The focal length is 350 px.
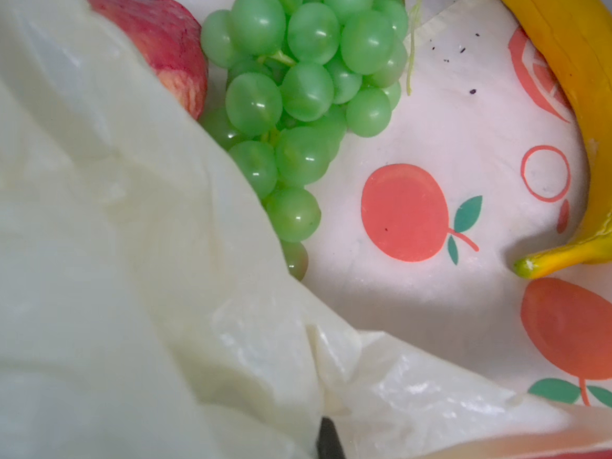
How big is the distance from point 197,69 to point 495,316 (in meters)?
0.154

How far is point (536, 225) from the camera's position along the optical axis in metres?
0.171

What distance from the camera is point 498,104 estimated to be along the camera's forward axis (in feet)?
0.591

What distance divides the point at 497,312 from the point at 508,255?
1.03 inches

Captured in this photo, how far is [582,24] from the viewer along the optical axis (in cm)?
16.2

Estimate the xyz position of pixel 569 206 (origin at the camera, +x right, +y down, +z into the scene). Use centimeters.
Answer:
(13.5, -1.1, 17.6)

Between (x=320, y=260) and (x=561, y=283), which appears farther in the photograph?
(x=561, y=283)

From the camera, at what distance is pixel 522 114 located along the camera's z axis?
0.594ft

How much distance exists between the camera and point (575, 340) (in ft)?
0.508

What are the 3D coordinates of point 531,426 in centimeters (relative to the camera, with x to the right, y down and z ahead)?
(5.8, 4.7, 9.0)

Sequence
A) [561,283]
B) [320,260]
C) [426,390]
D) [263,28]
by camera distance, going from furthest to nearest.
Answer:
1. [561,283]
2. [320,260]
3. [263,28]
4. [426,390]

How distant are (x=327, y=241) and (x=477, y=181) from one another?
0.268 feet

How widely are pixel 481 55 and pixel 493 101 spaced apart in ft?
0.081

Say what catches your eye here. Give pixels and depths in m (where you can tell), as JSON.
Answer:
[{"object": "yellow banana", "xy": [608, 104], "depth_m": 0.160}, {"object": "red strawberry", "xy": [160, 33]}]

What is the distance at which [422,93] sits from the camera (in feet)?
0.566

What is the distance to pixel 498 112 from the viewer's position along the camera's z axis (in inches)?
7.05

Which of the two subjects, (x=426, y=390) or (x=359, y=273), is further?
(x=359, y=273)

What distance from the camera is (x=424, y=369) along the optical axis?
0.086 m
